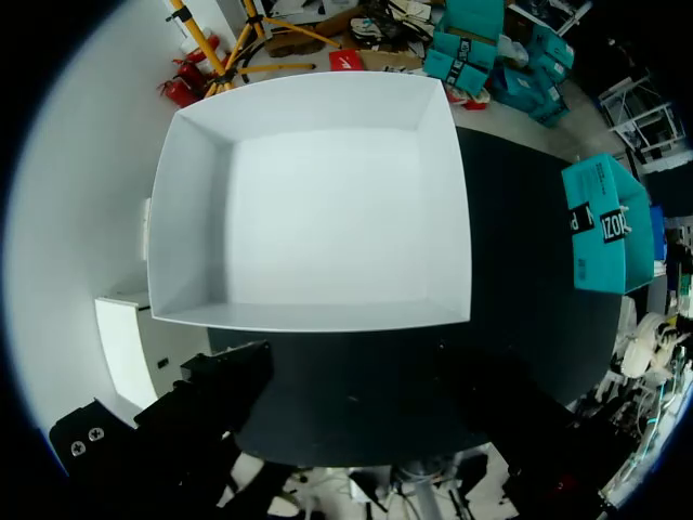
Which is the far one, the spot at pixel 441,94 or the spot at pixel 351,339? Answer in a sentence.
Of the spot at pixel 441,94 and the spot at pixel 351,339, the camera is farther from the spot at pixel 351,339.
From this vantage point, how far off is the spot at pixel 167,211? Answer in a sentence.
The camera depth at the spot at pixel 167,211 is 23.7 cm.
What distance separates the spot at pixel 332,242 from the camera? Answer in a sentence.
The range from the camera to the spot at pixel 332,242 is 34.4 cm.
